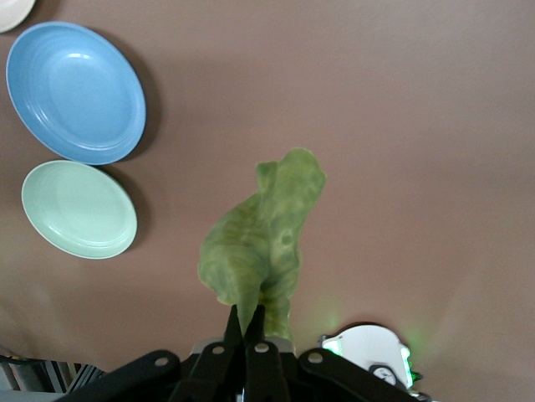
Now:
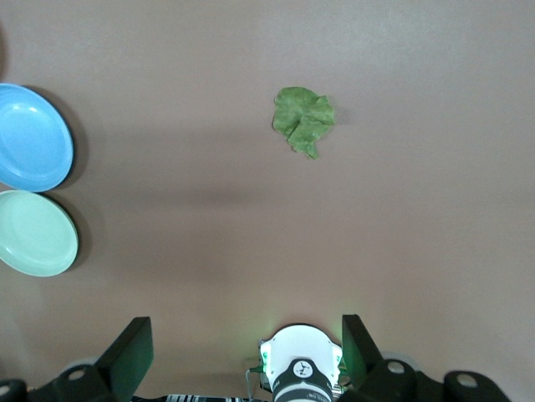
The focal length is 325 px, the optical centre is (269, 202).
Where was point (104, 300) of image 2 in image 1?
[158, 286]
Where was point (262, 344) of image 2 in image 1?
[326, 340]
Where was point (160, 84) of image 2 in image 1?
[268, 43]
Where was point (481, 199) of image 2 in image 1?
out of view
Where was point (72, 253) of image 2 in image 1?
[129, 236]
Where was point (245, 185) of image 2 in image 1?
[348, 176]
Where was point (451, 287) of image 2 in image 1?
out of view
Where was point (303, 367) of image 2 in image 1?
[384, 374]
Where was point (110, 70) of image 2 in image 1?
[205, 18]
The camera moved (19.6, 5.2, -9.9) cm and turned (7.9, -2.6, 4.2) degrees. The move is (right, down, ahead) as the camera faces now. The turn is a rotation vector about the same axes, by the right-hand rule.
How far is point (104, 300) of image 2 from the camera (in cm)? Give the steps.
Match in image 1: (158, 286)
Lens distortion: small
Corrected for the turn = (158, 286) rotated by (-7.9, 2.6, -4.2) degrees = (178, 342)
Parallax in x = 178 - 104 = 74 px
Pixels from centre = 178 - 269 = -91 px
Depth = (focal length * move right - pixels from centre * move ahead) / parallax = (325 * 19.6 - (-91) * (-9.9)) / 74 = (6370 - 900.9) / 74 = 5469.1 / 74 = 73.9 cm
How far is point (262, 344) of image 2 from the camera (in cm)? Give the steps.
Match in image 1: (326, 340)
Lens distortion: small
Corrected for the turn = (326, 340) rotated by (-7.9, 2.6, -4.2) degrees = (359, 393)
Parallax in x = 359 - 262 = 97 px
Pixels from centre = 359 - 269 = 90 px
Depth = (focal length * move right - pixels from centre * move ahead) / parallax = (325 * 19.6 - 90 * (-9.9)) / 97 = (6370 - (-891)) / 97 = 7261 / 97 = 74.9 cm
